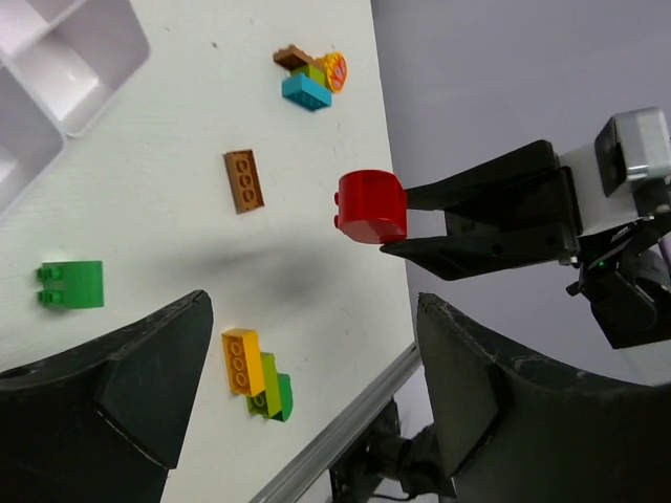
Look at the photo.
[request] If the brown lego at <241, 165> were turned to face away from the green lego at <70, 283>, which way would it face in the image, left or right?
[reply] right
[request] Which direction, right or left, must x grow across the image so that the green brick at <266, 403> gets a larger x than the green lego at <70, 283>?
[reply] right
